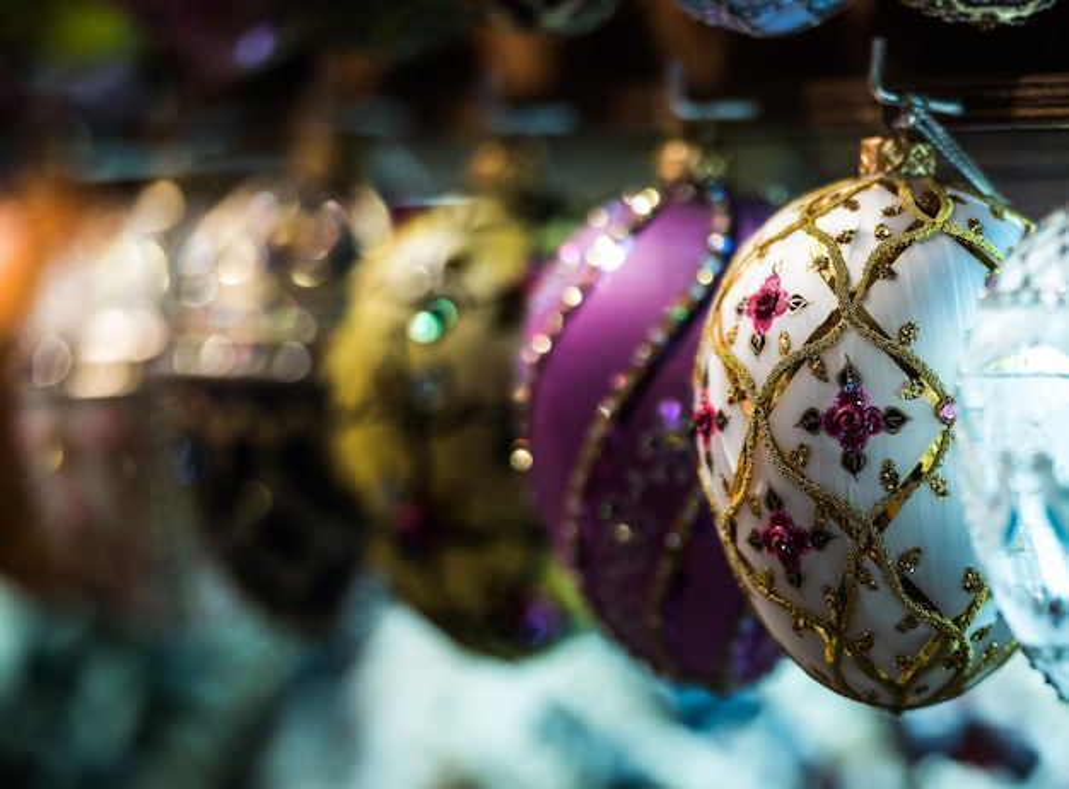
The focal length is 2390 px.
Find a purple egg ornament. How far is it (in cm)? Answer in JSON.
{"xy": [636, 426], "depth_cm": 51.3}
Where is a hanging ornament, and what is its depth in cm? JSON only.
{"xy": [858, 429], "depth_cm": 44.2}
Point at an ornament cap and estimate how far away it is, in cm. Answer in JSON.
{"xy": [689, 163], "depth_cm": 54.0}
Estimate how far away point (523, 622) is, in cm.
58.8
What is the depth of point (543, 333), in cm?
53.1
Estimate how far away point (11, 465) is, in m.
0.715
